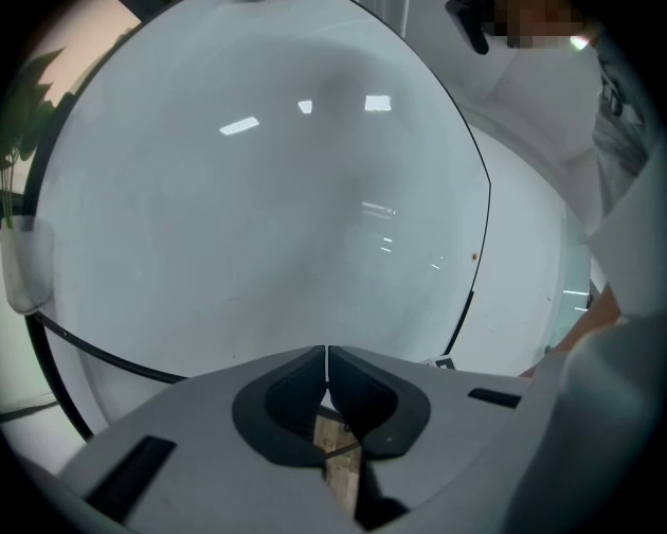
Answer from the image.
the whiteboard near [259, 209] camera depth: 155 millimetres
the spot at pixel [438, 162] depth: 290 millimetres
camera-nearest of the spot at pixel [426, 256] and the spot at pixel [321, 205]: The spot at pixel [321, 205]
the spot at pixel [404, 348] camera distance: 371 millimetres
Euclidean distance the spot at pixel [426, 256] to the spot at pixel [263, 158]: 344 millimetres
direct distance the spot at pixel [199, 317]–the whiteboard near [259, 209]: 140 millimetres
